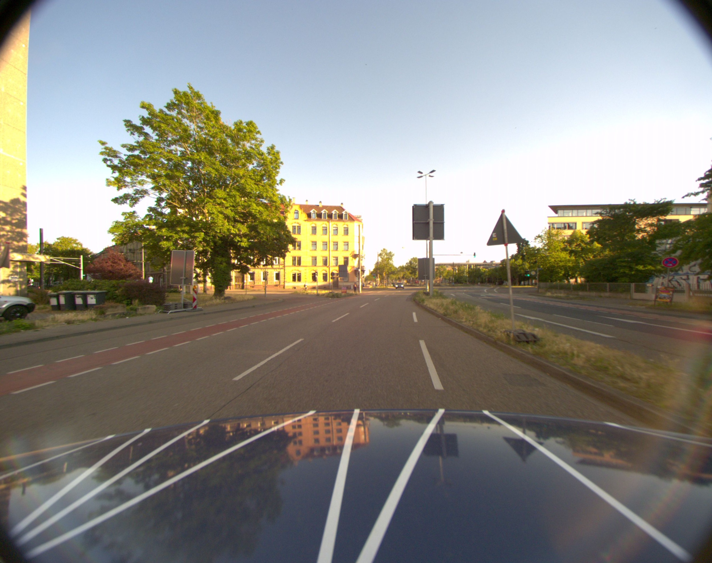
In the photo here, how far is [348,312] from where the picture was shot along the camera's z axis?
45.7 feet

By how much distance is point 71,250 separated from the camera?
66.6 meters

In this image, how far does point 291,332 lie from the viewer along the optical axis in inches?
341

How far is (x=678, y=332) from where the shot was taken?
7994mm

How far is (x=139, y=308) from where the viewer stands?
42.1ft

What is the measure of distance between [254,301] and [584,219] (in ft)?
279

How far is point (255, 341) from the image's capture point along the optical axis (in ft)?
24.5

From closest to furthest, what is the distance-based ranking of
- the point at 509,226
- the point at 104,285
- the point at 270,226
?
the point at 509,226 → the point at 104,285 → the point at 270,226

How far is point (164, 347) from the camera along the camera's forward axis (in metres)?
7.17

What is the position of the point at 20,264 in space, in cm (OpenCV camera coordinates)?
(-3100, -183, 2300)

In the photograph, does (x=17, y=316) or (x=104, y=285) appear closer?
(x=17, y=316)

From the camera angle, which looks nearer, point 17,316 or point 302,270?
point 17,316

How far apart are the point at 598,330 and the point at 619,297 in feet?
65.1

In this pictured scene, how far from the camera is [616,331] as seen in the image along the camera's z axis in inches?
320

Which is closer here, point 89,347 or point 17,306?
point 89,347

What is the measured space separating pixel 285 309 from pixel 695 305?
23.6 metres

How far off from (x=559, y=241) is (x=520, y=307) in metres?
29.9

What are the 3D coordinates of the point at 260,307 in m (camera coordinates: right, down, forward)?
(-7.32, 1.76, 18.85)

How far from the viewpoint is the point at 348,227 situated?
56265 millimetres

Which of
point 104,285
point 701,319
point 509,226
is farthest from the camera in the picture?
point 104,285

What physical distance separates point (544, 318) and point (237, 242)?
21510mm

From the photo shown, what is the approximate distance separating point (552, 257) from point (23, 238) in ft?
200

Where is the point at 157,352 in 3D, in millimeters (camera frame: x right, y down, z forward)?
(-5257, 1776, 6564)
